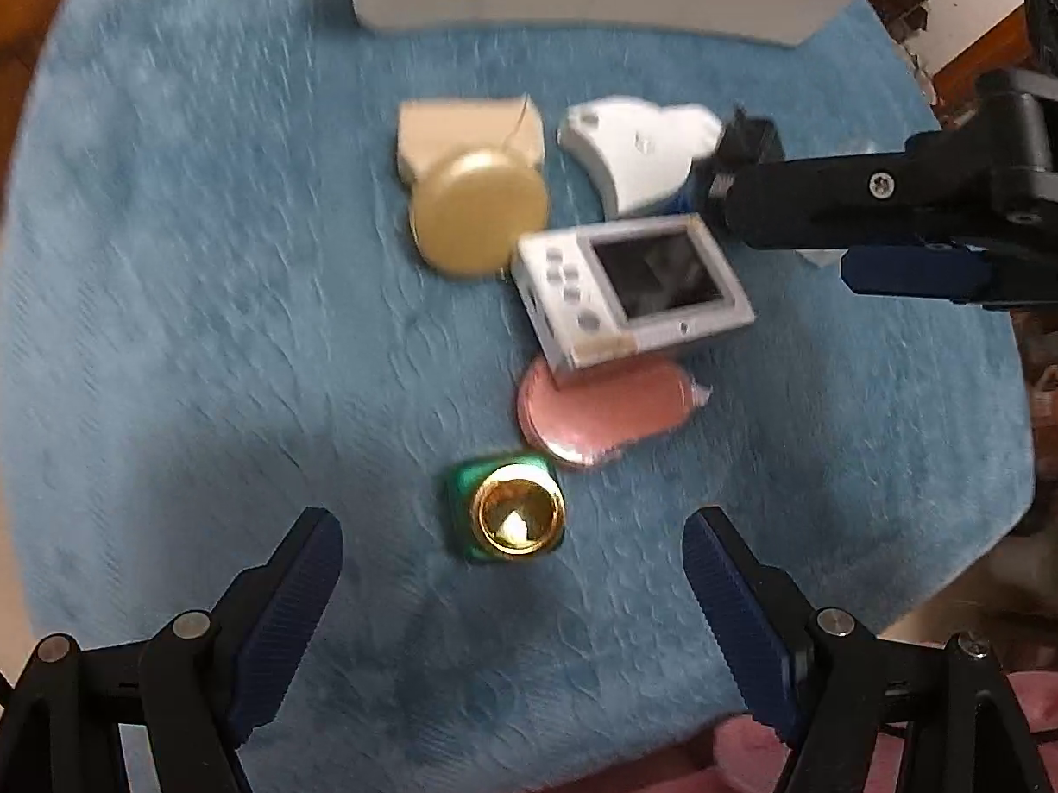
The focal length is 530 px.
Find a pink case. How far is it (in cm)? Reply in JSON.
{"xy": [597, 417], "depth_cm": 18.0}
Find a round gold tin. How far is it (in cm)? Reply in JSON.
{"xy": [475, 212], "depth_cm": 17.7}
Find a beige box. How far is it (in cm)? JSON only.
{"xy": [468, 130], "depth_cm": 18.9}
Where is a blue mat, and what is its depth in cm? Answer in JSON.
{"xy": [205, 314], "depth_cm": 18.1}
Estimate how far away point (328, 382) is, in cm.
18.5
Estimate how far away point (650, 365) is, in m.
0.19
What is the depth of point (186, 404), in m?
0.17
